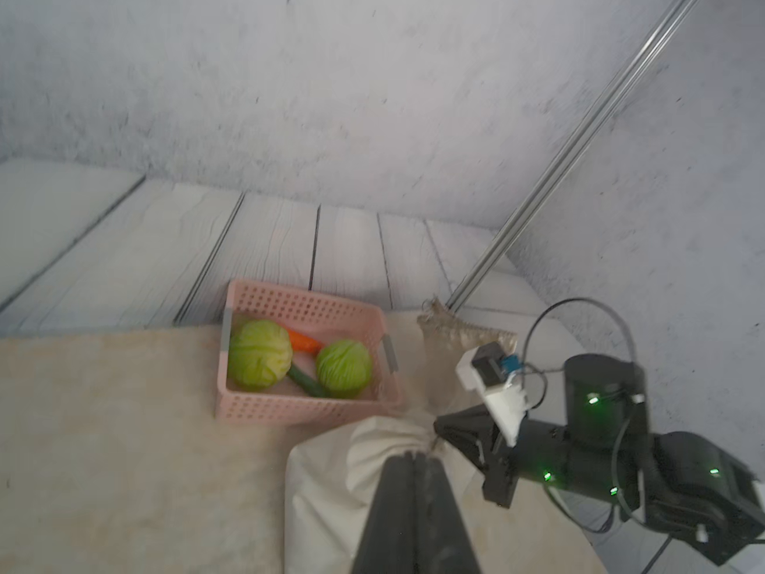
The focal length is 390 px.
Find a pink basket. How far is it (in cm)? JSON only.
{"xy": [327, 317], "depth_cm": 75.4}
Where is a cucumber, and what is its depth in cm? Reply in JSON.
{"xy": [304, 380], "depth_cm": 64.3}
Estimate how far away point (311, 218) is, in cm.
67.3
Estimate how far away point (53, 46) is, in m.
0.404
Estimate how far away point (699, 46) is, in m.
0.752
